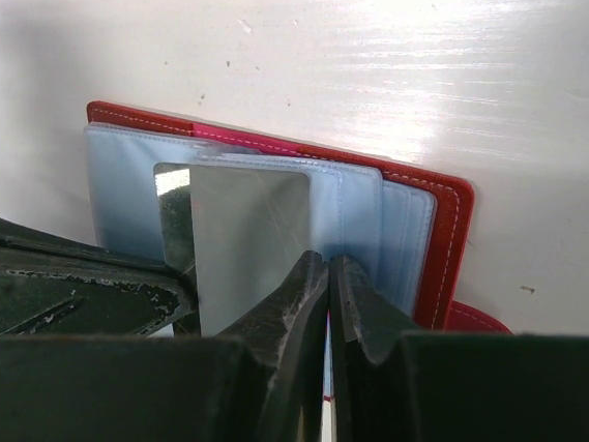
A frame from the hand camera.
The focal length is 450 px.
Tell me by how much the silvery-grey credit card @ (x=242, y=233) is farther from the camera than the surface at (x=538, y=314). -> 3.1 cm
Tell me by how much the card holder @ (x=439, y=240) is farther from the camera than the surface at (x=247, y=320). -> 4.4 cm
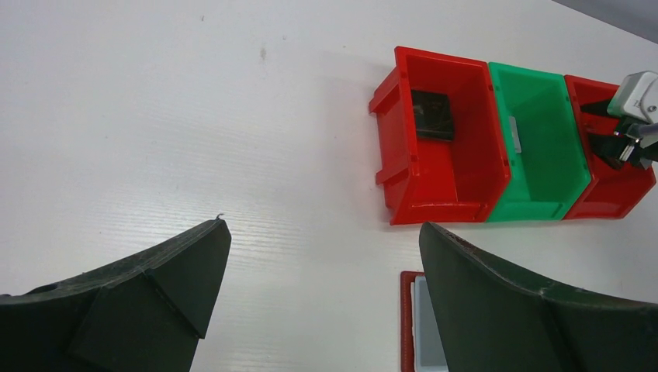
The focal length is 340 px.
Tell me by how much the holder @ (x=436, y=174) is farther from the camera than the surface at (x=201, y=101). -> 6.9 cm
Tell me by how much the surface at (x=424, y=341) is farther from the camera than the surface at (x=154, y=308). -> 25.9 cm
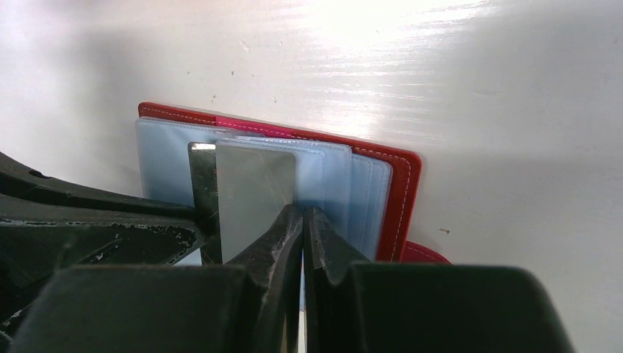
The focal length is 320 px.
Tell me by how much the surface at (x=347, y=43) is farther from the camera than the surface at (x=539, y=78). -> 2.3 cm
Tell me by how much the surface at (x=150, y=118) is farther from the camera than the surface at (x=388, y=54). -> 6.3 cm
